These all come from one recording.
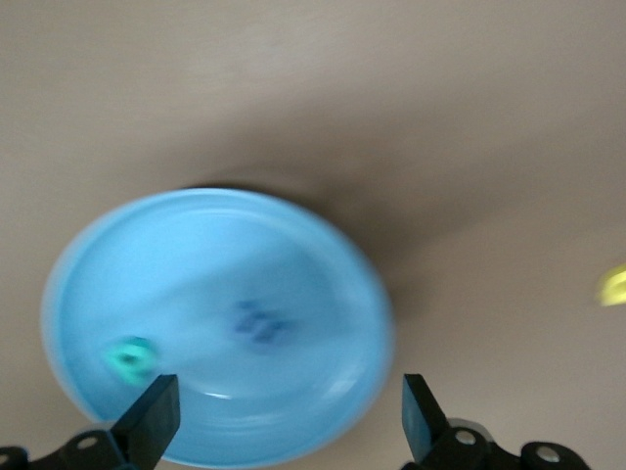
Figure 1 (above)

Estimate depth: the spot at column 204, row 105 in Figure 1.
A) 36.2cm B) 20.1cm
B
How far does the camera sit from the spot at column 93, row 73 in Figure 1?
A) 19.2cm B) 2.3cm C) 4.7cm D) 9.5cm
A
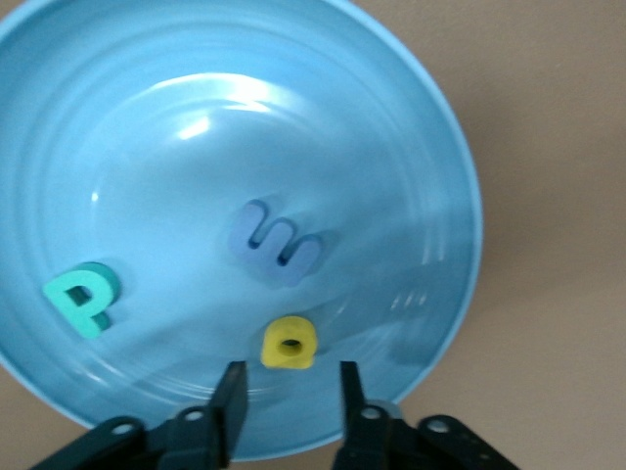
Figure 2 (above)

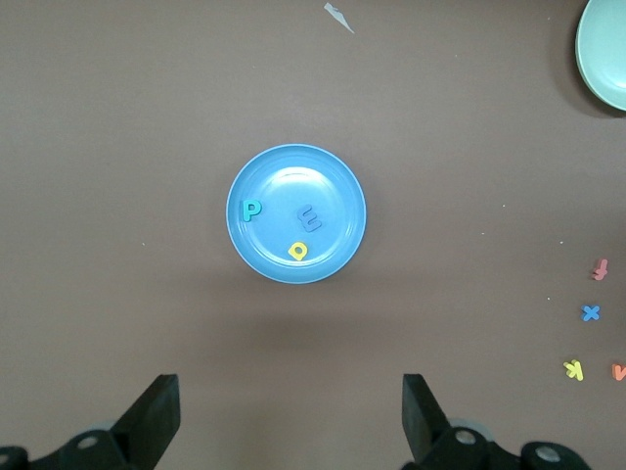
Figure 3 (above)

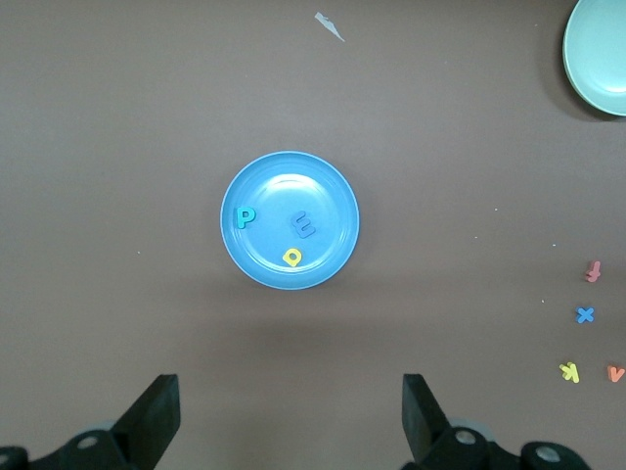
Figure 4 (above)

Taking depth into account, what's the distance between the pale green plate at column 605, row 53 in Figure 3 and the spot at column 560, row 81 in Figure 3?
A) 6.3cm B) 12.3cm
A
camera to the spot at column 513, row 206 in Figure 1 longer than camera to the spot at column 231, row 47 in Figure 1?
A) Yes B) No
A
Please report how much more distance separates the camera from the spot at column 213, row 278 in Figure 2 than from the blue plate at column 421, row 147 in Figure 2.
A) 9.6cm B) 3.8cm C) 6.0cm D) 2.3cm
D
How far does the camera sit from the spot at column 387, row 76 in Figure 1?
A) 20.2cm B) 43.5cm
A
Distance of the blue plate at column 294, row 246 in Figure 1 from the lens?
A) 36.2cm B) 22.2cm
B
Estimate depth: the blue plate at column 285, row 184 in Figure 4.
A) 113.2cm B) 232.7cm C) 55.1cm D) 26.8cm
C
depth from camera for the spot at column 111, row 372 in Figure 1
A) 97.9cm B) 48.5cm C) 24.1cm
C
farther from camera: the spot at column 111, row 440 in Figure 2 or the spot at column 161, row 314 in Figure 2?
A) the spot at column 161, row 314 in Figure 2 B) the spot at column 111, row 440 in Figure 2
A
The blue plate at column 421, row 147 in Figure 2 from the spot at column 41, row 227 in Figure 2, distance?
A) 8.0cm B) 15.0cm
B
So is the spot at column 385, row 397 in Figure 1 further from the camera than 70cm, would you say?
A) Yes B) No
B
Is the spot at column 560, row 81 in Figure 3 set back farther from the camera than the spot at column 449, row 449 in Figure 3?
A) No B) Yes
B
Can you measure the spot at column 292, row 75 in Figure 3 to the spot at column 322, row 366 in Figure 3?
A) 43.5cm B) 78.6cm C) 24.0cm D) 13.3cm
A
